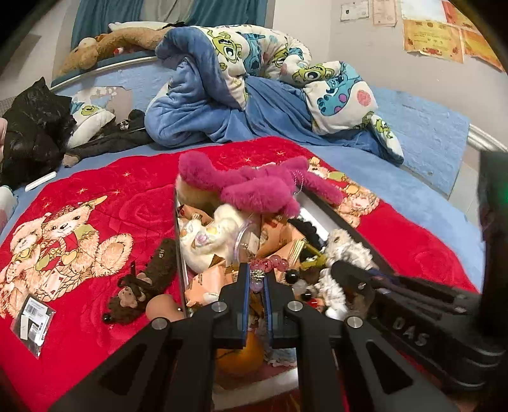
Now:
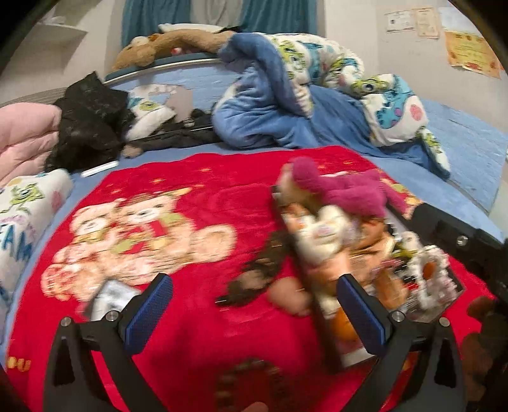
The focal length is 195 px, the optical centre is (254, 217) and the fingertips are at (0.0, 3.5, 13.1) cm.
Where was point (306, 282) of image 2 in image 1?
[183, 300]
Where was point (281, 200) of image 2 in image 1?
[177, 202]
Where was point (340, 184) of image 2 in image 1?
[242, 178]
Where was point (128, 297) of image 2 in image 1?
[40, 314]
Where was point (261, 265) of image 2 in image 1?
[138, 280]
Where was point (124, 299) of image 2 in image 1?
[38, 315]
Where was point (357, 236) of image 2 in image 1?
[249, 242]
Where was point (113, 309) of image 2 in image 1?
[33, 324]
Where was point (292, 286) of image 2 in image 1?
[166, 304]
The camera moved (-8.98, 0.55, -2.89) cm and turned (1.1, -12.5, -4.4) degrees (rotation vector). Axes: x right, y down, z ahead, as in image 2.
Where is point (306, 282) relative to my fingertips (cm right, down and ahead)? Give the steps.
Match in image 1: (183, 300)
Lens distortion: too large to triangulate
Depth ≈ 19.5 cm
Right of the camera ≈ 5.5 cm
Down from the camera ≈ 6.9 cm
Offset = (right, down, depth) - fingertips = (5.5, 6.9, 19.5) - (0.0, 3.5, 13.1) = (5.5, 3.4, 6.4) cm
If I closed now, would that point be between the fingertips? no
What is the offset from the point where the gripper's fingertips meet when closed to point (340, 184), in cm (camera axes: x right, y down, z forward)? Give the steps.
Match in image 1: (242, 178)
Lens distortion: too large to triangulate
Depth ≈ 27.2 cm
Right of the camera ≈ 13.0 cm
Down from the camera ≈ -5.0 cm
Offset = (right, down, depth) - fingertips = (13.0, -5.0, 27.2) - (0.0, 3.5, 13.1) = (13.0, -8.5, 14.1) cm
If I closed now, would that point be between the fingertips? no
